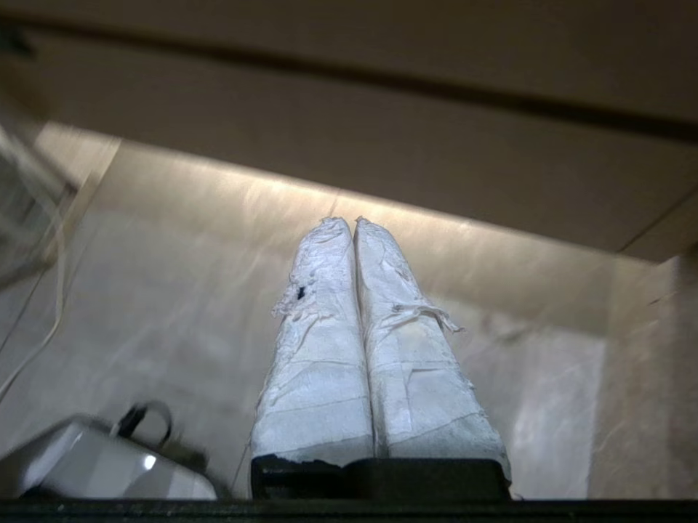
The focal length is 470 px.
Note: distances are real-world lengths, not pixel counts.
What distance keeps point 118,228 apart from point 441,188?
742mm

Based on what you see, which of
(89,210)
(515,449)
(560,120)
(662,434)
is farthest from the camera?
(89,210)

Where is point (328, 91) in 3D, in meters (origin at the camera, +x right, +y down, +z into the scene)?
(-0.027, -0.209, 0.574)

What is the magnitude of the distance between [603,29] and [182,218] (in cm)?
86.6

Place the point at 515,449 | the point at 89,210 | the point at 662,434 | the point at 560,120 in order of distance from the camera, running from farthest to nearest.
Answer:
the point at 89,210
the point at 515,449
the point at 662,434
the point at 560,120

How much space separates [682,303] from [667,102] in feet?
1.105

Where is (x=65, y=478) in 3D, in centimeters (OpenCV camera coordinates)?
(-39.3, 30.1, 61.6)

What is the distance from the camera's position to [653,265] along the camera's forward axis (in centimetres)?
72.8

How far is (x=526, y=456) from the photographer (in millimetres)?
825

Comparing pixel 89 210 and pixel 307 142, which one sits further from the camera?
pixel 89 210

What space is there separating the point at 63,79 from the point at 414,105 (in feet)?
1.863

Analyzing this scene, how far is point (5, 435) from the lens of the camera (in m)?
0.863

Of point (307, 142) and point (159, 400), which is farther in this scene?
point (159, 400)

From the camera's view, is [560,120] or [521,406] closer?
[560,120]

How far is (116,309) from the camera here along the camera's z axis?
0.962 meters

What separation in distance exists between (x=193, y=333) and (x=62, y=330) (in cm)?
29.1

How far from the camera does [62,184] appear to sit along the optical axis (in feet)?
3.277

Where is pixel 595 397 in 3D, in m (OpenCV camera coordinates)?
(0.430, 0.239, 0.856)

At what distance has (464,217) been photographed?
772 millimetres

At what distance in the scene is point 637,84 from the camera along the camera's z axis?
44.3 centimetres

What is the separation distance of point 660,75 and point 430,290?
56.6 cm

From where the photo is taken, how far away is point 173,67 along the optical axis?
612mm

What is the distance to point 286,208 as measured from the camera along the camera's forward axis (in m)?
1.020
